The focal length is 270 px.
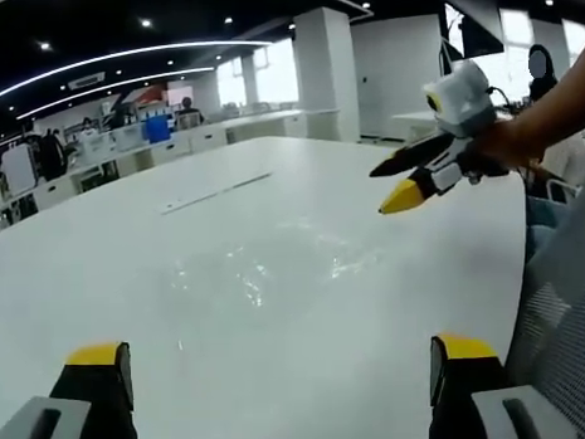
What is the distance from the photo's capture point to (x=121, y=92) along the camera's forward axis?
188.25 inches

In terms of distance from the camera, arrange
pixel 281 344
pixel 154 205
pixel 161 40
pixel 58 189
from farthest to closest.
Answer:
pixel 161 40
pixel 58 189
pixel 154 205
pixel 281 344

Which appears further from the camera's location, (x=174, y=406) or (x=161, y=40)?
(x=161, y=40)

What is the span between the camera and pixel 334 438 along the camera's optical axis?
13.0 centimetres

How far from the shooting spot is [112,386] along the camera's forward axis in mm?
58

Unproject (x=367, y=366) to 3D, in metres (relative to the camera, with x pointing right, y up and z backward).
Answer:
(0.061, -0.115, -0.182)

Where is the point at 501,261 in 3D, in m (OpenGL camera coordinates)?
(0.273, -0.053, -0.265)

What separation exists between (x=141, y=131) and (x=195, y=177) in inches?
75.33

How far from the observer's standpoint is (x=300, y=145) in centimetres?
104.2

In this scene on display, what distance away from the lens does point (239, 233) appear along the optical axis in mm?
407

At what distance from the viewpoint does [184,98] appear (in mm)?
4411

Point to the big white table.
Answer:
[33,294]

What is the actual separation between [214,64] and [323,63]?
131.66 inches

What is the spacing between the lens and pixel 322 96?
3940 mm

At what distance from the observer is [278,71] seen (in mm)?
4893

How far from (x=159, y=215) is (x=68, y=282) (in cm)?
24.2

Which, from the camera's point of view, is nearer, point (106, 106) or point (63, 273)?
point (63, 273)

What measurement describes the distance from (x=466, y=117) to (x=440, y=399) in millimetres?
271

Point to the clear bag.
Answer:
(272, 269)
